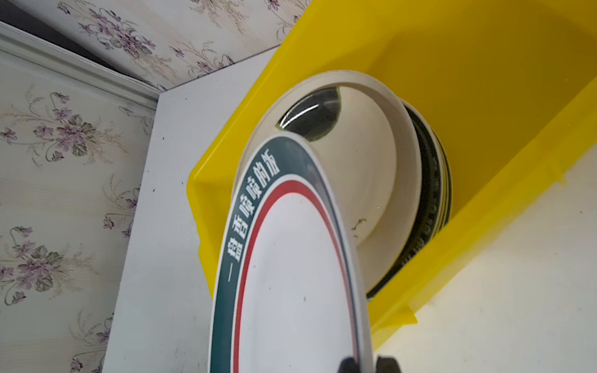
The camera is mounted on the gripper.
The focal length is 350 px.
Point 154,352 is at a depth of 56.6 cm.
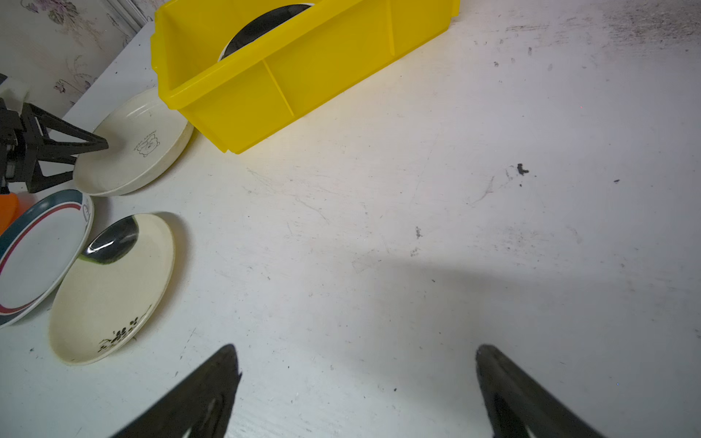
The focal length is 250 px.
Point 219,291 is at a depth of 24.8 cm.
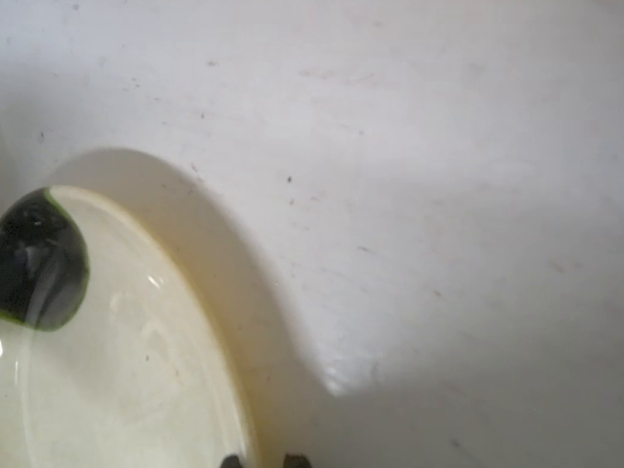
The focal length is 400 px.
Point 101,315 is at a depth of 12.3 cm.
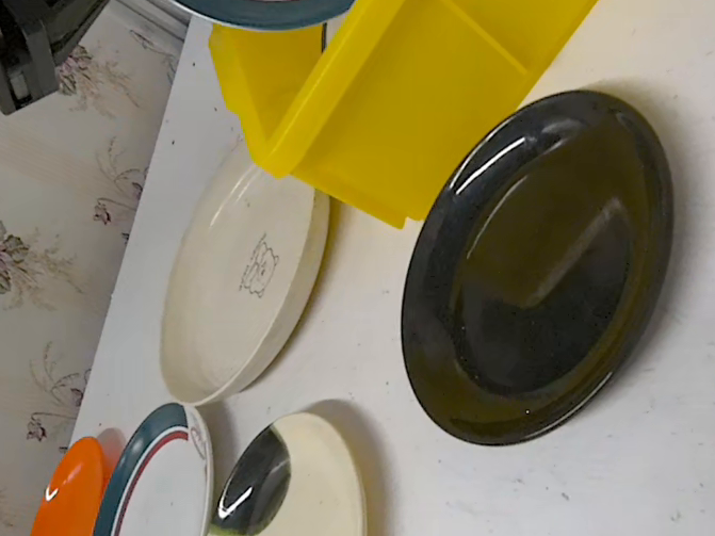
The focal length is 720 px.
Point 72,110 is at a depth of 89.0 cm.
